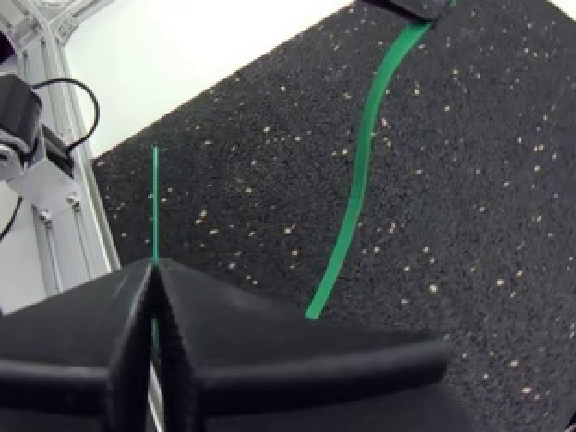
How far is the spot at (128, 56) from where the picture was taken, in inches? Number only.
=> 21
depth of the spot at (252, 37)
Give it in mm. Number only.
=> 495
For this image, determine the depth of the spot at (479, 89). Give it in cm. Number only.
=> 38
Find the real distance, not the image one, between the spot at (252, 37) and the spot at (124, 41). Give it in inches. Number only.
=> 9
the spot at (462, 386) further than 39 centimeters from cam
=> no
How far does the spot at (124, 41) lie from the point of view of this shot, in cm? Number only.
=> 56
